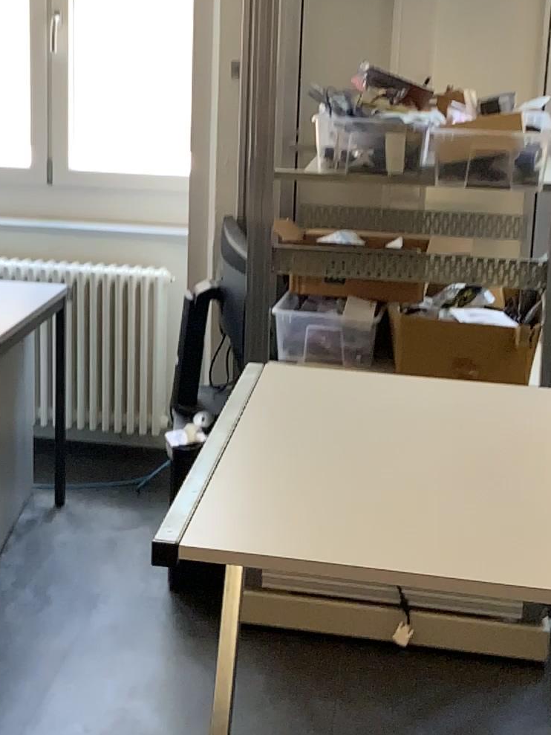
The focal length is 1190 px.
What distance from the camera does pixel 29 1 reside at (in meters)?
4.13

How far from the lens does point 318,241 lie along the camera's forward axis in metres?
3.23

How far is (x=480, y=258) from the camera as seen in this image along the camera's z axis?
3.33 meters

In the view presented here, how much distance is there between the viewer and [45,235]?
436 cm

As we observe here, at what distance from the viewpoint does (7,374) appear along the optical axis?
349cm

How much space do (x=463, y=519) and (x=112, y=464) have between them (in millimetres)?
3089

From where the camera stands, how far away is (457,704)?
2.95m

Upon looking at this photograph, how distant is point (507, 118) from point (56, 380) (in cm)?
203

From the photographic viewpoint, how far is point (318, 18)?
3.48 metres

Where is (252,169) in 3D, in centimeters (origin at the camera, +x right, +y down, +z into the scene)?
(-6, -49, 291)

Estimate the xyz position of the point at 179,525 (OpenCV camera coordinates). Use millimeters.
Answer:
(-96, 155, 1196)

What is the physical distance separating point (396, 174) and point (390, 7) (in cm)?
88

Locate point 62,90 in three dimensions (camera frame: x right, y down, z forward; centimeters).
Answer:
(-80, -103, 433)

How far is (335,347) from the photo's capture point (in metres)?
2.83

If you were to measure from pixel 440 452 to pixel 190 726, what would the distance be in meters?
1.58

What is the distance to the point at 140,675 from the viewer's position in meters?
2.96
